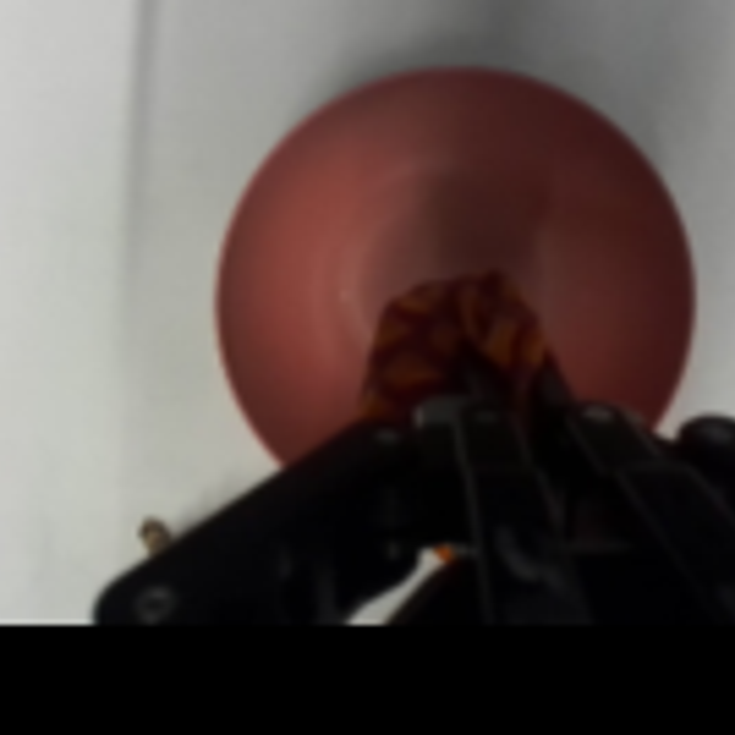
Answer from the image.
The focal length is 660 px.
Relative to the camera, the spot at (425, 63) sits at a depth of 271 mm.
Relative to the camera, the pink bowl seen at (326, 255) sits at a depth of 286 mm.
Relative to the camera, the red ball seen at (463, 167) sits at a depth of 271 mm.
